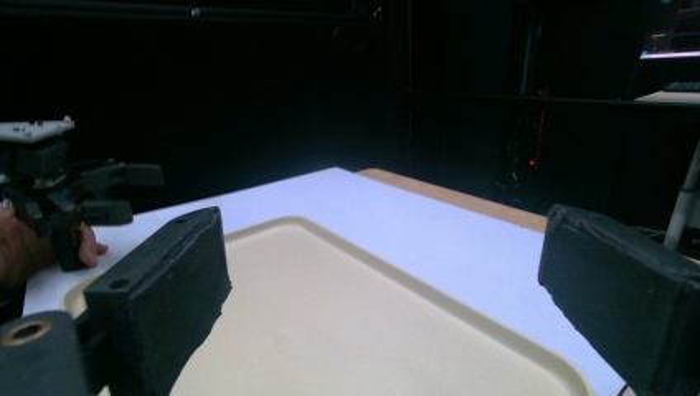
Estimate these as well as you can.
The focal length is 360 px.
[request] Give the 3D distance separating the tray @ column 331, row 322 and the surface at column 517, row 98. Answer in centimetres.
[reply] 113.1 cm
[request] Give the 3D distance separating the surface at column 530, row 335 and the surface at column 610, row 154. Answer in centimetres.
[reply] 159.0 cm
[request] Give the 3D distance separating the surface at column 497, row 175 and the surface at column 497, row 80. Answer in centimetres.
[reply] 44.5 cm
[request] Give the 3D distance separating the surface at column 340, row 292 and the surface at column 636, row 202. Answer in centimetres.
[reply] 177.8 cm
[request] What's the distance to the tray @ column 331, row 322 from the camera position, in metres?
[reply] 0.303 m
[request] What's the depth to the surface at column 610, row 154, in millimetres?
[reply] 1512 mm
